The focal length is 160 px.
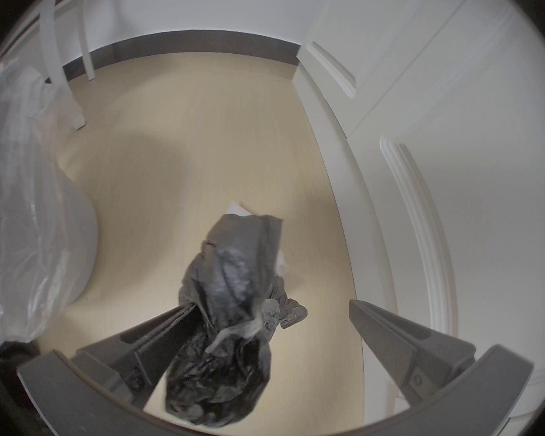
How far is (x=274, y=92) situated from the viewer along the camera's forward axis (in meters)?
0.397

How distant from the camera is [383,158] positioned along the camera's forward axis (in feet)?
0.557

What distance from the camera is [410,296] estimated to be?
0.129 metres

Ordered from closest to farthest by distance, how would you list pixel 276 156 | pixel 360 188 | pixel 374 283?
pixel 374 283 < pixel 360 188 < pixel 276 156

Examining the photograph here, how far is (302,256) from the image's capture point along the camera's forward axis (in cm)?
24.0

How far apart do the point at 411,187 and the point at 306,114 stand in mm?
350

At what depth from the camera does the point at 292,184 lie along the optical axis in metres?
0.285

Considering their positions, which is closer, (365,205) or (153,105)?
(365,205)

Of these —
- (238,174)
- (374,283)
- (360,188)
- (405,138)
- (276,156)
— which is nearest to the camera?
(405,138)

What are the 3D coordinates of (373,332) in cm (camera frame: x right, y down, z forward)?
(5.2, 5.8, 6.2)

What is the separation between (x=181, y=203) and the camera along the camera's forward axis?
21.7 cm

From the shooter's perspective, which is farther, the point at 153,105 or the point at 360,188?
the point at 153,105

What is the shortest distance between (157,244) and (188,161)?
0.142 m

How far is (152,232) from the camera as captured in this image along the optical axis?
0.625ft

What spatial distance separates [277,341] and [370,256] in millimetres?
179

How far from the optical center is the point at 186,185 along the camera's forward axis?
22.9cm

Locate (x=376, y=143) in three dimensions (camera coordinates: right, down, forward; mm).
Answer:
(137, -100, 179)

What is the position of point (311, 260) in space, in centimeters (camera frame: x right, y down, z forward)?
(6.1, 6.5, 24.3)

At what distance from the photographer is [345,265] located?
254 millimetres

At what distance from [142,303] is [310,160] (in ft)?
1.231

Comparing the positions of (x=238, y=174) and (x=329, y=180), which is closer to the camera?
(x=238, y=174)

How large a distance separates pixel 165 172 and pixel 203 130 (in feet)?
0.379

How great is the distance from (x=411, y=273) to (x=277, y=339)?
0.187m
